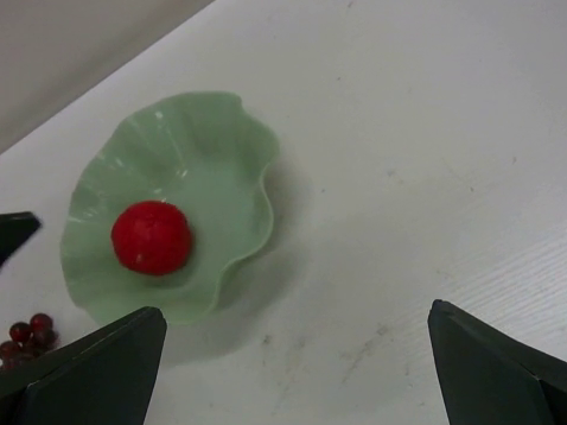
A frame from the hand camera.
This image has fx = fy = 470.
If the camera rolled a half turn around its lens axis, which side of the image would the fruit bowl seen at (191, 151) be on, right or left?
Right

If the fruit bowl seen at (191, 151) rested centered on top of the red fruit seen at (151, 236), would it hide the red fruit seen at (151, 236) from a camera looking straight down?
Yes

